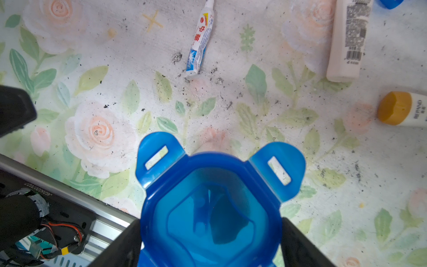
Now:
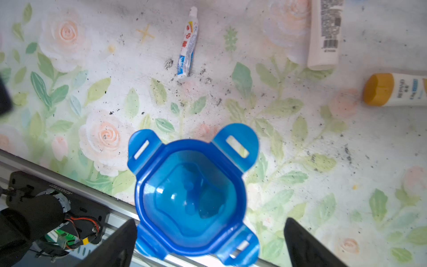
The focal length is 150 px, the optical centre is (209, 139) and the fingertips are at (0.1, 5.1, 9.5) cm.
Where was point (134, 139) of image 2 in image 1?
[147, 144]
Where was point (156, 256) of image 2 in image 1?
out of view
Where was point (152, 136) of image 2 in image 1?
[173, 143]
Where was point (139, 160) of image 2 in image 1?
[153, 171]
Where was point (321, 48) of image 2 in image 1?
[344, 59]
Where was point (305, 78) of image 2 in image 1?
[321, 88]
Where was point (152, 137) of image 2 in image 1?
[172, 144]
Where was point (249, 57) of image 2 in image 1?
[266, 61]
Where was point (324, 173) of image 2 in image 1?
[333, 190]
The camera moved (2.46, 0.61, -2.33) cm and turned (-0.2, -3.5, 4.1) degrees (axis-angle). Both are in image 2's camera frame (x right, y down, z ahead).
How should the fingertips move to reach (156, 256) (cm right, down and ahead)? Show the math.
Same point in image 1: out of view, so can't triangulate
Depth ≈ 12.8 cm
Right of the camera ≈ -4.6 cm
Down from the camera ≈ 9.4 cm
From the fingertips = (right, down, depth) - fingertips = (-4.6, 9.4, 12.8) - (0.1, 5.1, 9.5) = (-4.7, 4.3, 3.3) cm
Between the fingers? no
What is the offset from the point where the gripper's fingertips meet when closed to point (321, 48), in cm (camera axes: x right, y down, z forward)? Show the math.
Same point in image 1: (344, 59)
Lens distortion: small
With the camera's turn undone = (344, 59) rotated by (0.2, 3.5, -4.1) degrees = (355, 43)
Shift in x = 355 - 321 = 34 px
Pixels from centre = 355 - 209 = 146 px
Depth = (focal length · move right - pixels from centre · move ahead) / shift = (150 · 2.46 - 146 · (-2.33)) / 34 = (369 - (-340.18)) / 34 = 709.18 / 34 = 20.9 cm
Right of the camera ≈ 15.7 cm
Down from the camera ≈ -11.8 cm
From the fingertips = (right, down, depth) - fingertips = (15.7, -11.8, 20.9) - (0.1, 5.1, 9.5) = (15.6, -16.9, 11.4) cm
Between the fingers? no
